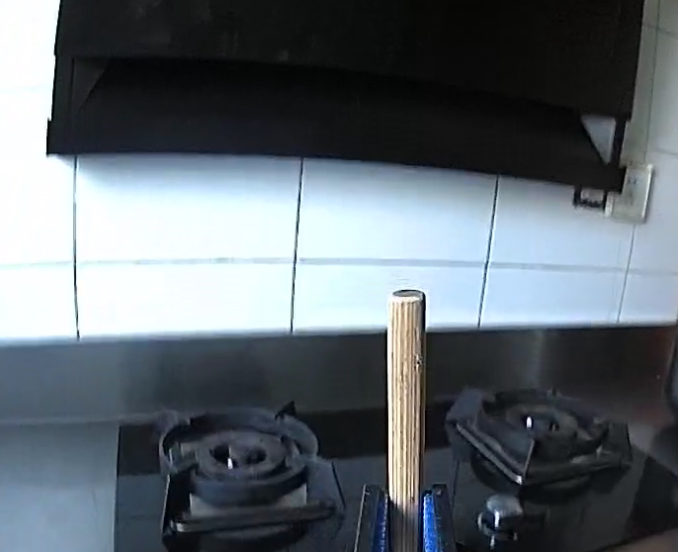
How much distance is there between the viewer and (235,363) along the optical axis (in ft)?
2.979

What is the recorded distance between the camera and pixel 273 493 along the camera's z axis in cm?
65.0

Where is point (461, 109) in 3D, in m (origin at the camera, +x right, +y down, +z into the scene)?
(0.178, -0.254, 0.884)

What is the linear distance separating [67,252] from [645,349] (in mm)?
1093

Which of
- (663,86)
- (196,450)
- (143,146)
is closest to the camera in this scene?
(196,450)

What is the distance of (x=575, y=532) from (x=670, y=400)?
1.363 feet

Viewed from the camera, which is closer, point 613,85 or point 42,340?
point 42,340

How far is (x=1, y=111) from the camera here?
0.753m

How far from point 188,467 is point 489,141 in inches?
24.82

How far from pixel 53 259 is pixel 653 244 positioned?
1.093 meters

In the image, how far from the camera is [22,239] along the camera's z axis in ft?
2.630

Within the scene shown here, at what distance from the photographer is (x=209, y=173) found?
0.862 meters

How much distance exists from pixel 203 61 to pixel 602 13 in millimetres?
630

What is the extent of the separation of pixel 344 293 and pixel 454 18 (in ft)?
1.487

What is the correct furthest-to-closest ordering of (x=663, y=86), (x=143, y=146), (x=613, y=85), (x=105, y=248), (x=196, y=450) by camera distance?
(x=663, y=86) → (x=613, y=85) → (x=105, y=248) → (x=143, y=146) → (x=196, y=450)

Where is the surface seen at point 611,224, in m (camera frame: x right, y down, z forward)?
(0.515, -0.109, 1.084)

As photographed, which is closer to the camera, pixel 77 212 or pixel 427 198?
pixel 77 212

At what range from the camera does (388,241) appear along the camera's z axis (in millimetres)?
966

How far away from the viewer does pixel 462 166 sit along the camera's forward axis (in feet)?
2.935

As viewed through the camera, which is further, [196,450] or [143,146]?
[143,146]

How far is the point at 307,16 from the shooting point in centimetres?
76.0

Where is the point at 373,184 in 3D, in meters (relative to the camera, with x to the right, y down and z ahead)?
(0.051, -0.141, 0.935)

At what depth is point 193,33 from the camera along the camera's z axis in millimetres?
726
